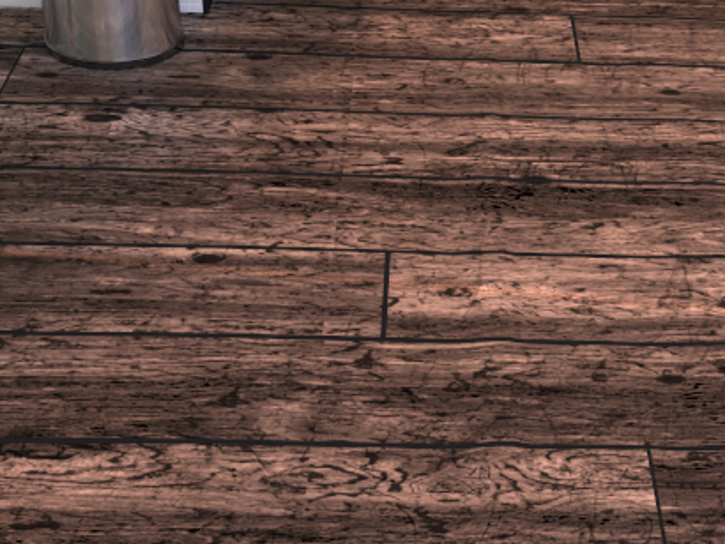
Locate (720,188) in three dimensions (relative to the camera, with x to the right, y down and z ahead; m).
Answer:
(0.52, -0.12, 2.25)

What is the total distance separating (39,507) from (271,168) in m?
0.76

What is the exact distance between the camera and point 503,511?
1662 millimetres

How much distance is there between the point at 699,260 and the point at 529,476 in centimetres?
52

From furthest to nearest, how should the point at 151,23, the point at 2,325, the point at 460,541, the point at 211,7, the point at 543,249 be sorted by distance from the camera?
the point at 211,7, the point at 151,23, the point at 543,249, the point at 2,325, the point at 460,541

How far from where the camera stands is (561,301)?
1999 mm

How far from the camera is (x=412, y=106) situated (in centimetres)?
247

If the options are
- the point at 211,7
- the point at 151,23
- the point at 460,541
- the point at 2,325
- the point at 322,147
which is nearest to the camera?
the point at 460,541

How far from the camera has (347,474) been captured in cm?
172

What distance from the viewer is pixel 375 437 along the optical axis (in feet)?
5.80

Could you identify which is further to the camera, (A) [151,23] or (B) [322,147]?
(A) [151,23]

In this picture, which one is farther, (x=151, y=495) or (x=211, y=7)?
(x=211, y=7)

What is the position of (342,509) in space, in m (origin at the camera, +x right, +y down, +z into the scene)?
(-0.02, 0.25, 1.67)

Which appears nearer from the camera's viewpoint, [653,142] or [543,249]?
[543,249]

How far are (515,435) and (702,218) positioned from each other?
0.57 metres

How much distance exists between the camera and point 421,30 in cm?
273

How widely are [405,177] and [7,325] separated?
614 mm

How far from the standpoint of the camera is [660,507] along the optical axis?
5.45ft

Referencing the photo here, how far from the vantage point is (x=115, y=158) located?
7.63ft

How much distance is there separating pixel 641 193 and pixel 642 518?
0.71 metres

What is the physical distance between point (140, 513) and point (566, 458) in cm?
46

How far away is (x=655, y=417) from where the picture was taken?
1.79m

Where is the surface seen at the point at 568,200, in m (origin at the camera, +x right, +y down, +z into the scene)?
(0.29, -0.10, 2.22)
